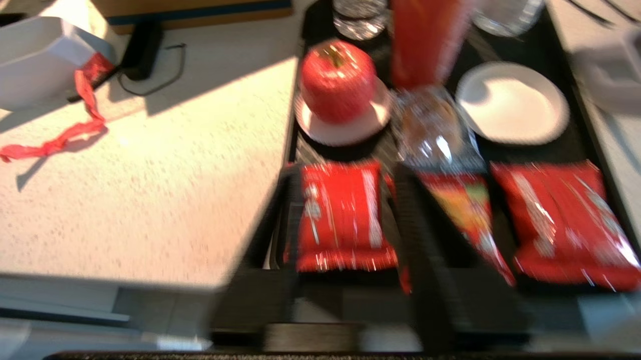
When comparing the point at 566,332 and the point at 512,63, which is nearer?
the point at 566,332

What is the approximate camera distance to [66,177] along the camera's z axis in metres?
0.392

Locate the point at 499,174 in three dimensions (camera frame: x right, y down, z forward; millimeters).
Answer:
(162, -6, 293)

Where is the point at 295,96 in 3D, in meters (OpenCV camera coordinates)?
(-0.030, -0.103, 0.400)

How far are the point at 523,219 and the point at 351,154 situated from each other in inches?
6.65

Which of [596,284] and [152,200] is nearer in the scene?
[596,284]

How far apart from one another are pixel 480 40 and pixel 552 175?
201 mm

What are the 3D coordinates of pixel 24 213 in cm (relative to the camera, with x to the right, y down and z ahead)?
(-33.8, 3.7, 37.2)

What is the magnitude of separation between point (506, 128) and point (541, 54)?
12.5 centimetres

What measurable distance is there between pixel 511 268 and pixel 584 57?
254 mm

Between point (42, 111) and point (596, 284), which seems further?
point (42, 111)

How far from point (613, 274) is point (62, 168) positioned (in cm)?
56.5

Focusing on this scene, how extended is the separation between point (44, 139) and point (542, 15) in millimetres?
657

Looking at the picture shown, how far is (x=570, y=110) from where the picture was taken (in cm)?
33.8

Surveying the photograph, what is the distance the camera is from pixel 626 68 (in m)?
0.325

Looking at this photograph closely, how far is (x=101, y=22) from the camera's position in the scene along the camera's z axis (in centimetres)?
52.8

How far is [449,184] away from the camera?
29.0 cm

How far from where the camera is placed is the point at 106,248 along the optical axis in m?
0.340

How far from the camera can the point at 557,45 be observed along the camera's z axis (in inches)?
14.93

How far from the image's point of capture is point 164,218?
350 millimetres

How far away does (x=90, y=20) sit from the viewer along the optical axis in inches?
21.10
